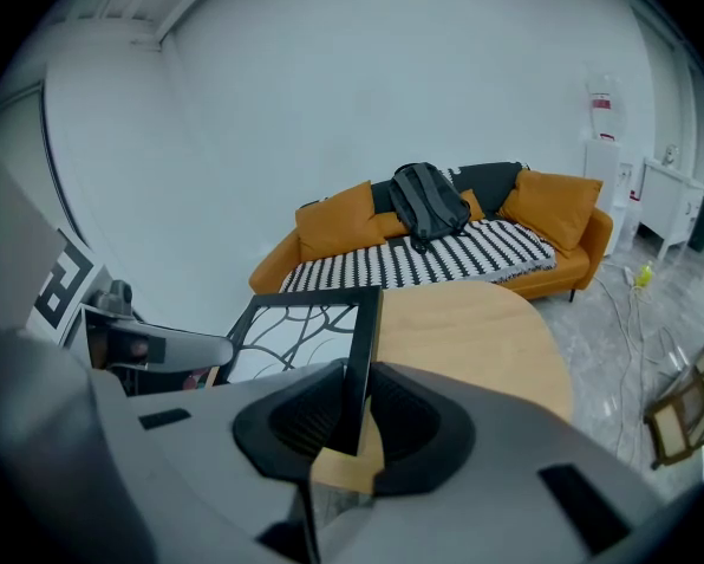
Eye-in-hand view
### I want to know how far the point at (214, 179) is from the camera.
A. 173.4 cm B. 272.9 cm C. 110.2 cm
C

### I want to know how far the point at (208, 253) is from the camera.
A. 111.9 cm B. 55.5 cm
A

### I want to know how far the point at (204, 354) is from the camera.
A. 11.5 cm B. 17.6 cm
A

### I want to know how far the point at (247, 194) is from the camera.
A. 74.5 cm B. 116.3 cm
B

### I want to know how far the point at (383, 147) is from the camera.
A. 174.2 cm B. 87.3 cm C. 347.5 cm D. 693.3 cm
B

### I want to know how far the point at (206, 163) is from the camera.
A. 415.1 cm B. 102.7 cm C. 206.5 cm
B

